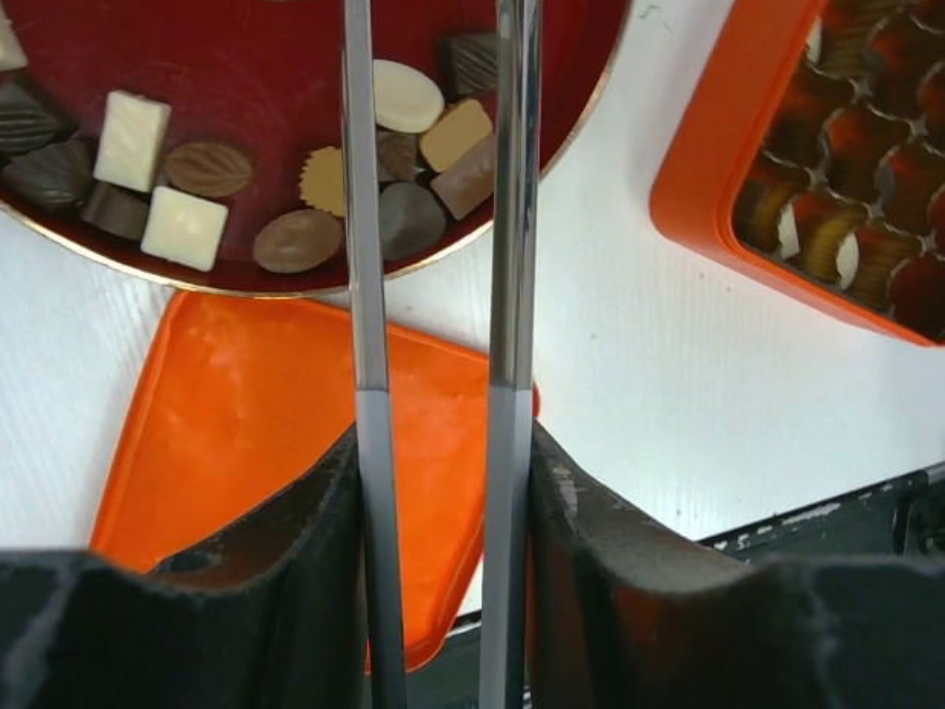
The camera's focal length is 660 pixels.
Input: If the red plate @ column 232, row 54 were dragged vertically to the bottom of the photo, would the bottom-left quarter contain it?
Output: Yes
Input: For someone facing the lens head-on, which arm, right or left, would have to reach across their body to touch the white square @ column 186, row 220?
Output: Left
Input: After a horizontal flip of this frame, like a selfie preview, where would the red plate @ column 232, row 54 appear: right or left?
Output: Right
